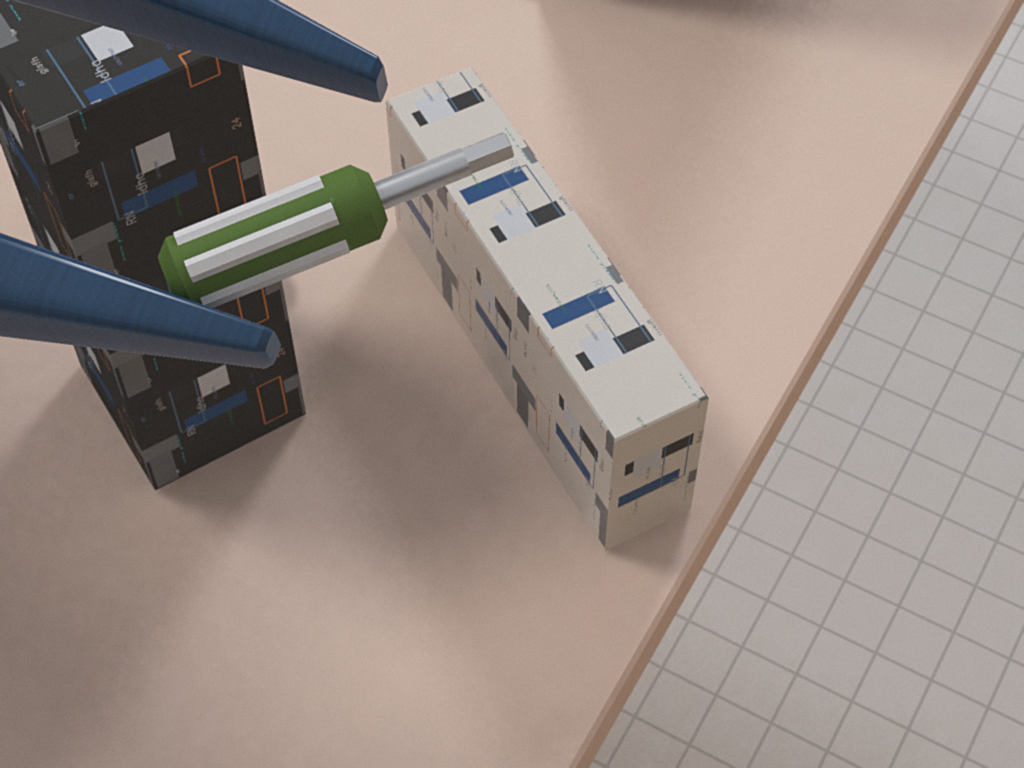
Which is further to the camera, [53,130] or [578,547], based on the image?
[578,547]

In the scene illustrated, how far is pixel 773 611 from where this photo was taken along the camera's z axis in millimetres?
1470

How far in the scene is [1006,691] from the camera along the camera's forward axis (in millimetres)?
1430

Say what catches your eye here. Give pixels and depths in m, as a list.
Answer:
- box [113,198]: 0.567 m

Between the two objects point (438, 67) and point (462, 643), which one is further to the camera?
point (438, 67)

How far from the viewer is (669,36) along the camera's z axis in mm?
839

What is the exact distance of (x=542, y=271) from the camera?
2.169ft

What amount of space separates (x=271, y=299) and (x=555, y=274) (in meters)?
0.104

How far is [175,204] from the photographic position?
23.04 inches

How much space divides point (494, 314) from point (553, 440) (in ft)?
0.176

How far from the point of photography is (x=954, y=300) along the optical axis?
164.5cm

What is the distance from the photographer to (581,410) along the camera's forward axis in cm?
64.0

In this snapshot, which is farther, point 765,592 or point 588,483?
point 765,592

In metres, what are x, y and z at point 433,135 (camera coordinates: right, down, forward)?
(-0.031, -0.097, 0.698)

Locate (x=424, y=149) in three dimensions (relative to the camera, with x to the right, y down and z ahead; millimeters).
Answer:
(-34, -91, 694)

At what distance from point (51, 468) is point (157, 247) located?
5.98 inches

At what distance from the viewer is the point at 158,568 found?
0.684 m

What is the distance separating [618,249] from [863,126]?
5.22 inches
